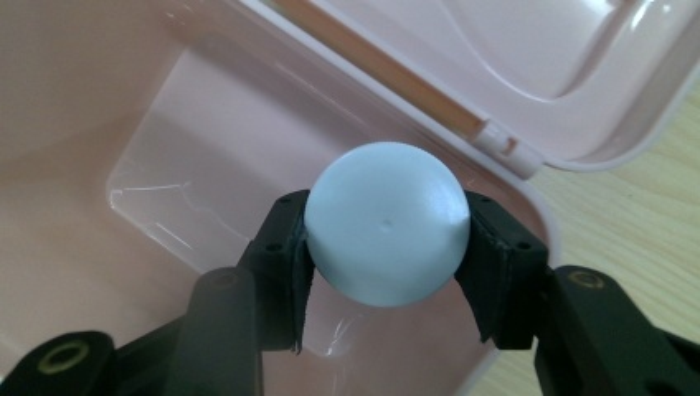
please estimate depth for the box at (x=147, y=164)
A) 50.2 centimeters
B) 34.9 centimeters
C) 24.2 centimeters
C
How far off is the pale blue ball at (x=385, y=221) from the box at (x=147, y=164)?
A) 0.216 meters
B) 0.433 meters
A
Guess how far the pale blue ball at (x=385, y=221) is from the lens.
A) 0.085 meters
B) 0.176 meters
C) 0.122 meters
A
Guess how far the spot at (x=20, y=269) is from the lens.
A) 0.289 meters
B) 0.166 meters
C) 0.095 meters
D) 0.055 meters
B
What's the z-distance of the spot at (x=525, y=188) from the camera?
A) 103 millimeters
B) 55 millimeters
A
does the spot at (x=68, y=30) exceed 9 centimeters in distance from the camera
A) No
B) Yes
B
